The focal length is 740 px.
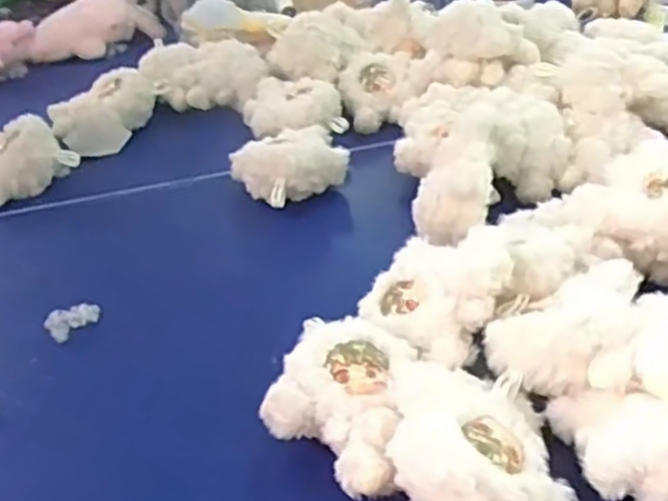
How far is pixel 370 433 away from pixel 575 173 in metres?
0.414

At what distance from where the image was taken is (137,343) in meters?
0.676

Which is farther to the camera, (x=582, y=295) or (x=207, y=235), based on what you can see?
(x=207, y=235)

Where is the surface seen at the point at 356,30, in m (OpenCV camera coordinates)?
(0.031, -0.300, 1.010)

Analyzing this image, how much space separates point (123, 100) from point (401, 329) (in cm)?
52.5

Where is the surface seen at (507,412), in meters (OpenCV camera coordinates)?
(0.113, 0.106, 0.488)

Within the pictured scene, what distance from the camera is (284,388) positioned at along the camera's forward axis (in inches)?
20.13

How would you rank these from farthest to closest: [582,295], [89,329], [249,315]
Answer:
[249,315]
[89,329]
[582,295]

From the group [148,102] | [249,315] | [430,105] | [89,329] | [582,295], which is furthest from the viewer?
[148,102]

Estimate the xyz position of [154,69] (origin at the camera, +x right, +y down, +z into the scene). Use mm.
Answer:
(-242, -245, 985)

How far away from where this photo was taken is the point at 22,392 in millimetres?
596

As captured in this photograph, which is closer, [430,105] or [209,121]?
[430,105]

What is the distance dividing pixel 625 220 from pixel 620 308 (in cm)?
10.9

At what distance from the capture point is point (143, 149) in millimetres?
955

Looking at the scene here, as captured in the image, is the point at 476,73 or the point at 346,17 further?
the point at 346,17

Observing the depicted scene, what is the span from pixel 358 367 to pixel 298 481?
96 mm

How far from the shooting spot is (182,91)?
3.202 ft

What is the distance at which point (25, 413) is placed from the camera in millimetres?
584

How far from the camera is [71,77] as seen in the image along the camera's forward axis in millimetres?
1169

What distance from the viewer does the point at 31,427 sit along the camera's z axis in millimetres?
575

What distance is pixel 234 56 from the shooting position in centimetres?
95.9

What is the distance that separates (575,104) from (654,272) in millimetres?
237

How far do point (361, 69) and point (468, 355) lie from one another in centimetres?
48.8
